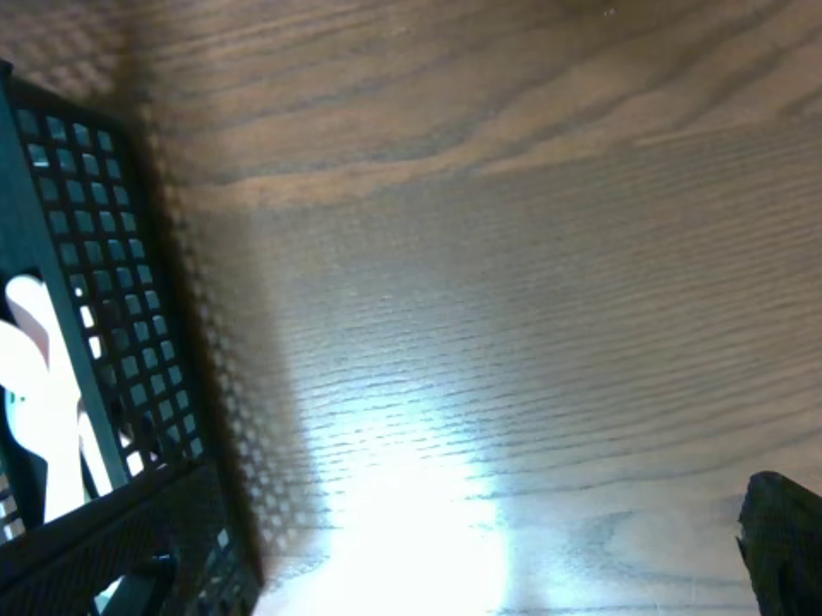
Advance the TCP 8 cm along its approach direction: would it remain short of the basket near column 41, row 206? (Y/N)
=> Y
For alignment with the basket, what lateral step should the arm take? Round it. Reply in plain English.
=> Probably 15 cm to the left.
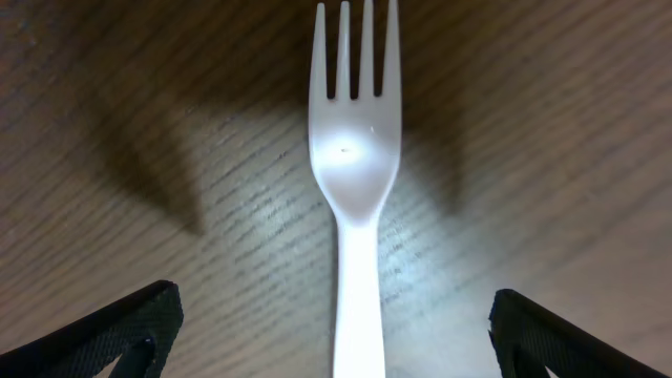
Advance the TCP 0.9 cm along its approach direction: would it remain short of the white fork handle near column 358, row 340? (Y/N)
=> Y
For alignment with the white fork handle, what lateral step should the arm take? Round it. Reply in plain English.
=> Probably 1 cm to the right.
